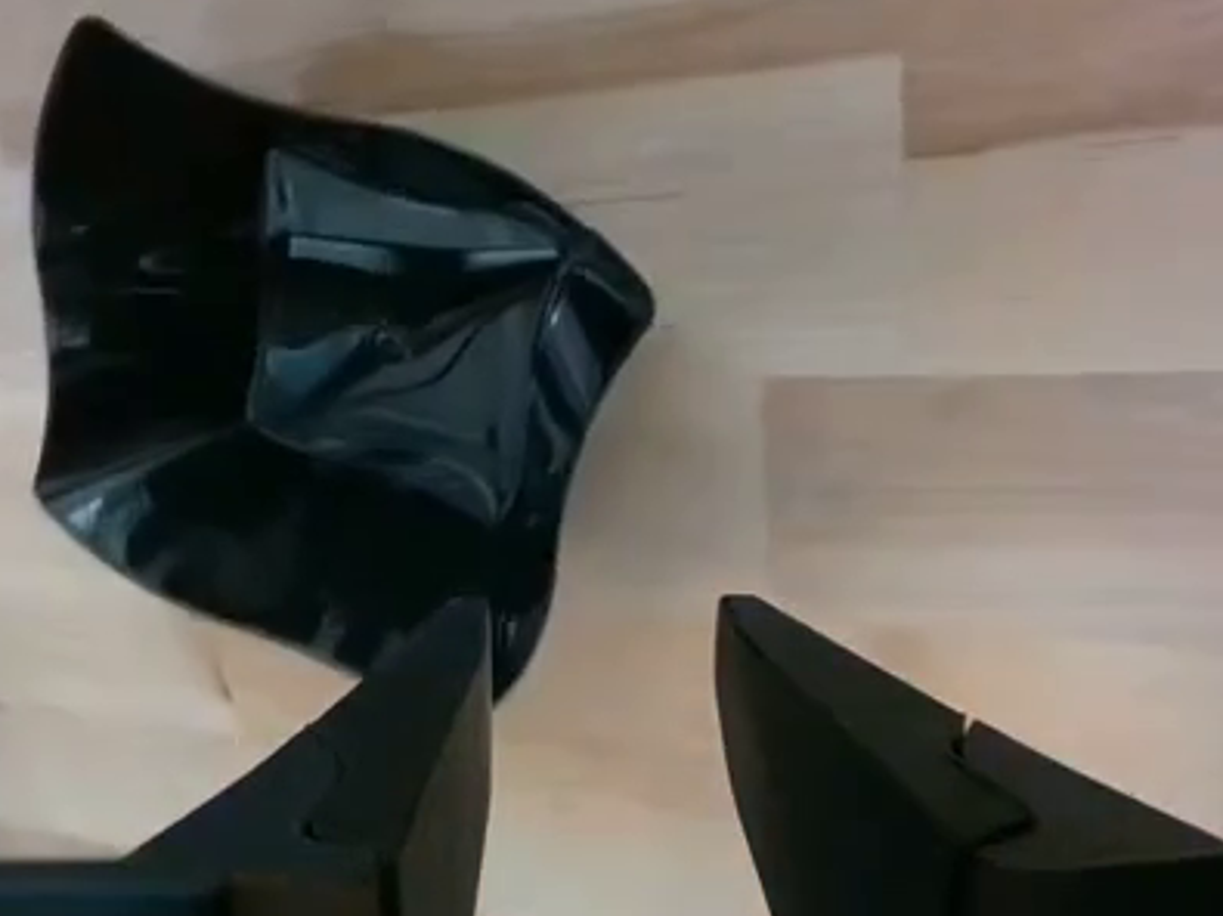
What's the minimum gripper opening that fits around the glossy black square plate in mm?

80 mm

How far off is the desk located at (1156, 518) from whoever took this picture in mm?

142 mm

Find the distance between the glossy black square plate and the camera. Measure in mm.

157 mm

